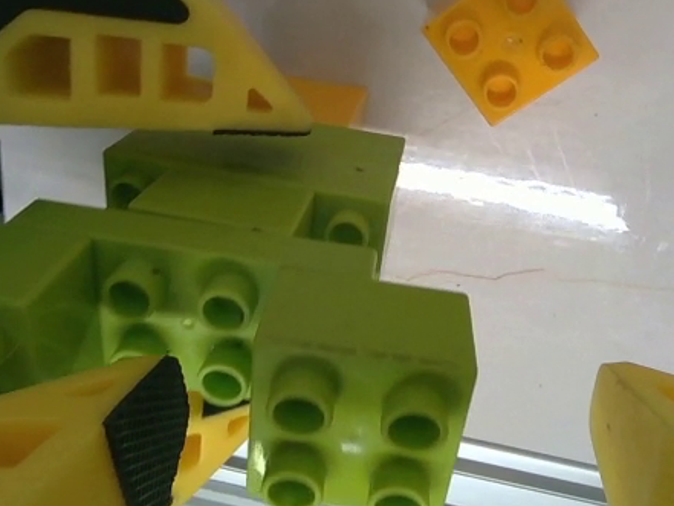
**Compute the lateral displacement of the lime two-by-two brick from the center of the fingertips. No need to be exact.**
3 mm left

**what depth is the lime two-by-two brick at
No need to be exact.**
85 mm

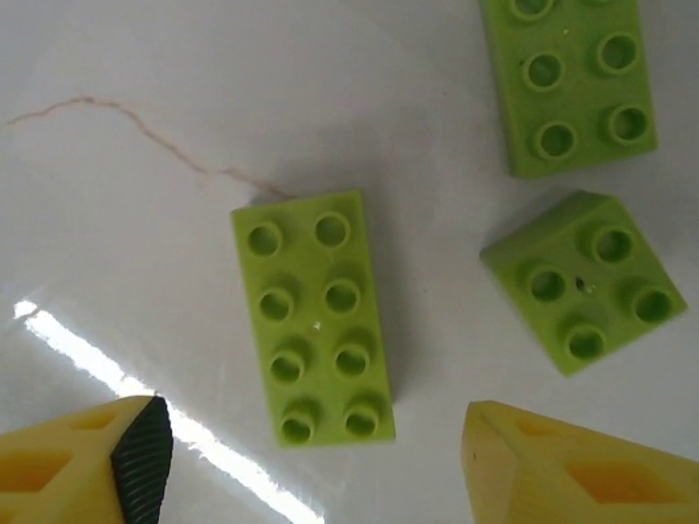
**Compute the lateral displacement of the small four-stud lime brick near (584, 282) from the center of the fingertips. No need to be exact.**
63 mm right

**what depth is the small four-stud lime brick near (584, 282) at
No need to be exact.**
121 mm

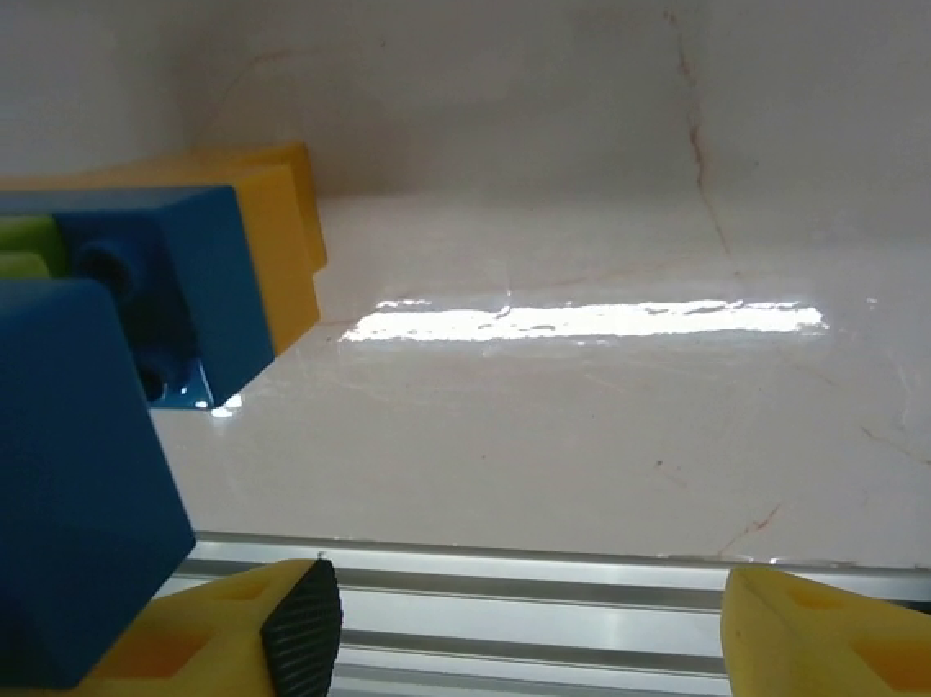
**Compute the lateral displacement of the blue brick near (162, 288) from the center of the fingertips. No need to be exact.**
58 mm left

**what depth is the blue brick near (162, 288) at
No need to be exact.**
100 mm

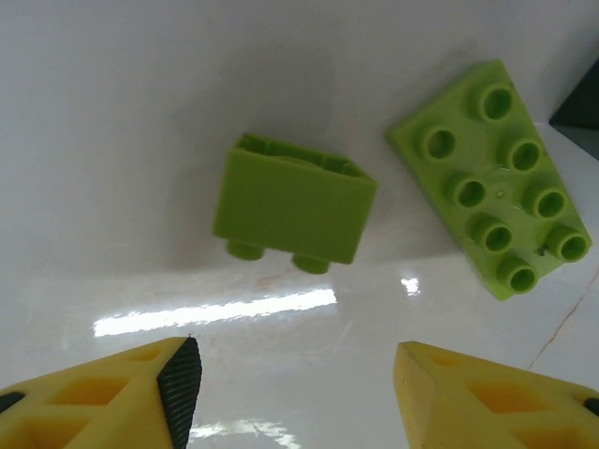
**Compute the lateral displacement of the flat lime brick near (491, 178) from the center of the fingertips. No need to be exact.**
50 mm right

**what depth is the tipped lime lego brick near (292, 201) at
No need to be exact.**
76 mm

